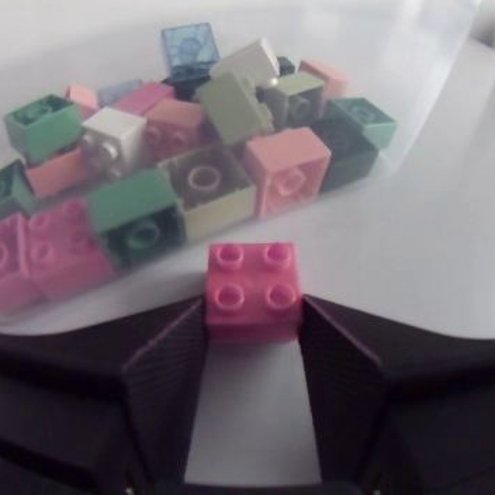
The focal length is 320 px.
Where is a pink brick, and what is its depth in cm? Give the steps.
Position in the image: (255, 286)
Edges: (253, 243), (253, 342)
Size in pixels = 342 - 243 = 99 px
True size ~ 3.4 cm
Depth = focal length * true size / size in pixels = 320 * 3.4 / 99 = 11.0 cm
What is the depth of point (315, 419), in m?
0.079
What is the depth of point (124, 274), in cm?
12.3
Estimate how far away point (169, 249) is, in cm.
12.8
